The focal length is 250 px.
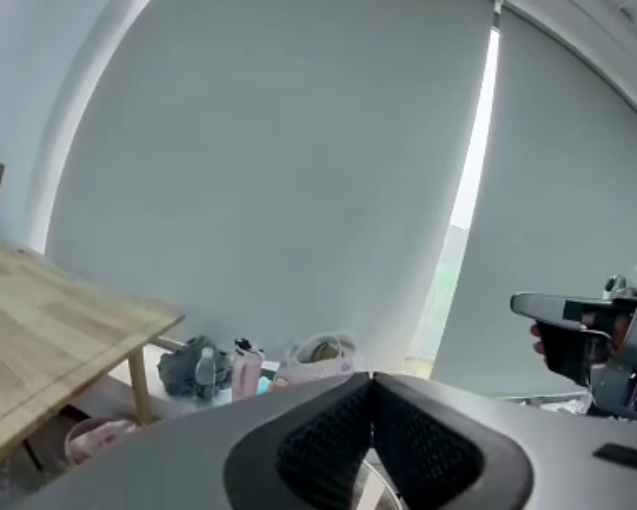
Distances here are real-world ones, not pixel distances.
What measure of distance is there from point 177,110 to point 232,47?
350mm

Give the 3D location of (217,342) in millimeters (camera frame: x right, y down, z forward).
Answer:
(-419, 355, 1004)

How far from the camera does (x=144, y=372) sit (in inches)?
26.69

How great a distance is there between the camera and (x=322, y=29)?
2.848 ft

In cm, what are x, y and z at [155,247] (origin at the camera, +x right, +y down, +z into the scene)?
(-65.7, -2.7, 96.7)

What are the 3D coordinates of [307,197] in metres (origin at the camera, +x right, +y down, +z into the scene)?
(-0.044, -0.215, 0.942)

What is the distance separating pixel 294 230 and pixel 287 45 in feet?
2.561

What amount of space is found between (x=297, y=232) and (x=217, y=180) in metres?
0.368

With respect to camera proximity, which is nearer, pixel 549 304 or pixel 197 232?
pixel 549 304

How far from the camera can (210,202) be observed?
3.115ft

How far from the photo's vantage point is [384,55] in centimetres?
87.0

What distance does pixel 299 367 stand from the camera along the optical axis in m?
0.841

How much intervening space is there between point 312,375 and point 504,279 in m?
0.887

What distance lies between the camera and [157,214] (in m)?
0.955

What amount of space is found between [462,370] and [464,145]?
99.5 cm

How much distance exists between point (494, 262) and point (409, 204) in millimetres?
453

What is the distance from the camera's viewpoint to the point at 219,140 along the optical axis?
0.927 meters

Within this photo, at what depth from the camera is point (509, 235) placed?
89.3 cm

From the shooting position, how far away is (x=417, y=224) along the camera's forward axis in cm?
93.9

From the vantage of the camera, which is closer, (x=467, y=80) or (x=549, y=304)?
(x=549, y=304)
